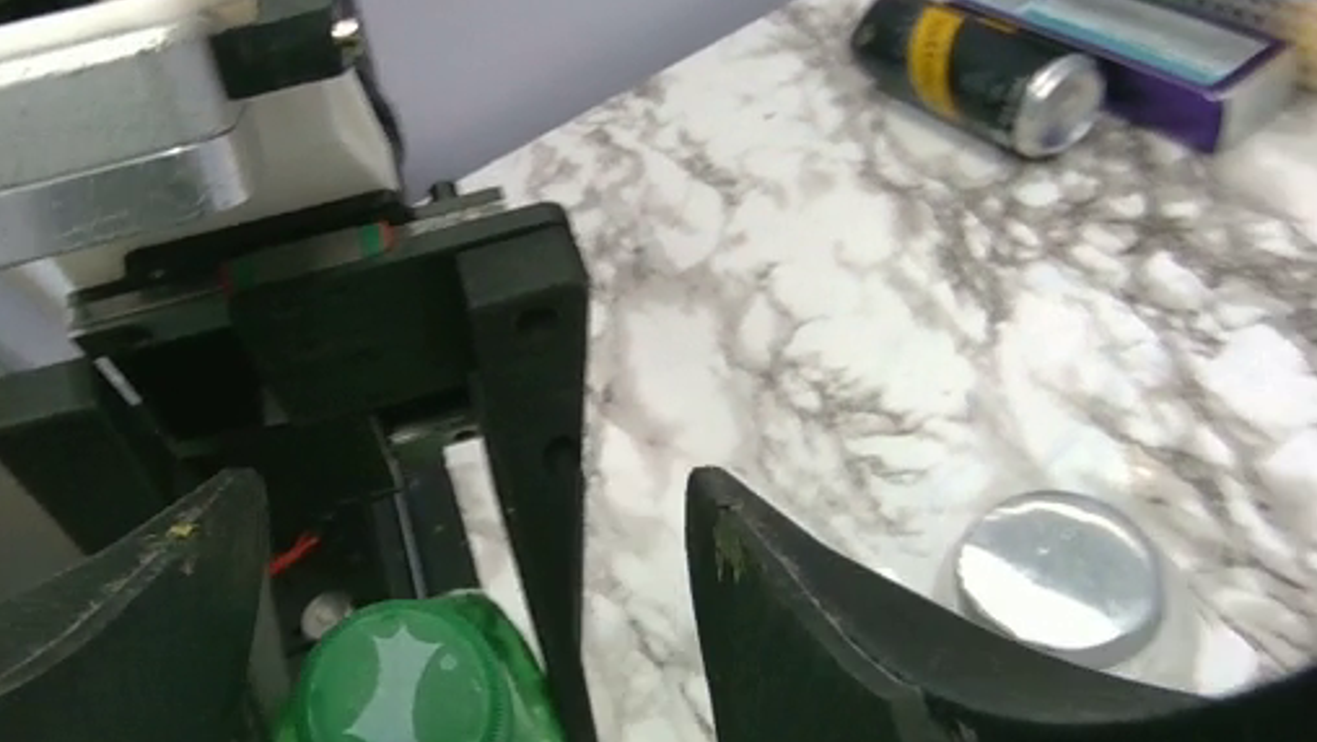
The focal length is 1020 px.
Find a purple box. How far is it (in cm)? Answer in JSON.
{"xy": [1196, 79], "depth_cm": 49.7}
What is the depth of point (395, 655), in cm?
14.1
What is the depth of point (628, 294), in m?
0.627
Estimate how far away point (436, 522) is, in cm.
56.8
